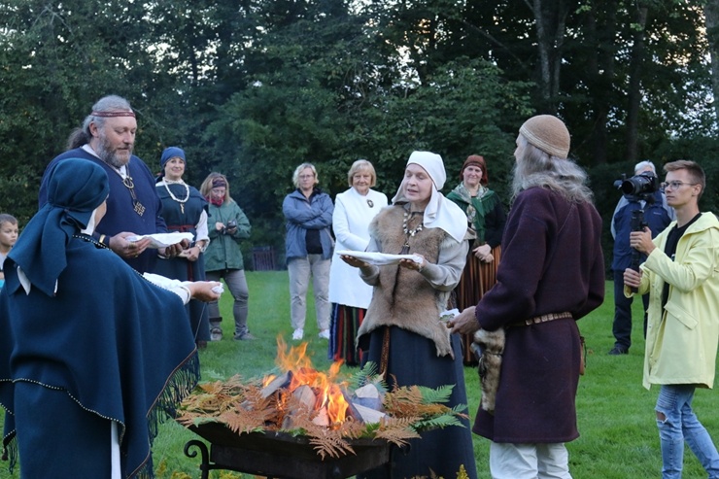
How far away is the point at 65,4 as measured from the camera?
78.0ft

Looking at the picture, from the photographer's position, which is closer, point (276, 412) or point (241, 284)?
point (276, 412)

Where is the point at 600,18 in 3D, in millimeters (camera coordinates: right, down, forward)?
(6793, -6205, 26031)

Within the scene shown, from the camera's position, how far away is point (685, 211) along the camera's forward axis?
532cm

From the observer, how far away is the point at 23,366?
3.75 metres

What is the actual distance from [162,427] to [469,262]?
3758 mm

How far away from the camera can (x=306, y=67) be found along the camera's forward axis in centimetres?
2198

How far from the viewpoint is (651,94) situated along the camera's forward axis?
87.1 feet

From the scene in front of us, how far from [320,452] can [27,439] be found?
1209mm

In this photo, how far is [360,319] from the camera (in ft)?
29.8

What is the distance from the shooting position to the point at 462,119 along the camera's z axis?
21797 millimetres

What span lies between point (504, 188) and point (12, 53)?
1291cm

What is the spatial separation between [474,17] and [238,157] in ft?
26.6

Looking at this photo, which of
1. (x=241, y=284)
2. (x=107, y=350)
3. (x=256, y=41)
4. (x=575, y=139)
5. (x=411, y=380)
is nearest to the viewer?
(x=107, y=350)

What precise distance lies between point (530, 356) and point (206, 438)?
4.77ft

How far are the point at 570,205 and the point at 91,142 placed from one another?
110 inches

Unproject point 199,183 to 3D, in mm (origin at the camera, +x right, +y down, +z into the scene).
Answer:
(-4256, -1501, 24641)

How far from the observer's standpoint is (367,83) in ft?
76.8

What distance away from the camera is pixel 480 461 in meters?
6.00

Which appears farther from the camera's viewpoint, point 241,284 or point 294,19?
point 294,19

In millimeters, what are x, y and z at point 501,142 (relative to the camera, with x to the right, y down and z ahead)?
(3334, -2276, 21672)

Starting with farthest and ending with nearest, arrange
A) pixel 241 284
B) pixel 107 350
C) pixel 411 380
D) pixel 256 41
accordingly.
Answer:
pixel 256 41, pixel 241 284, pixel 411 380, pixel 107 350
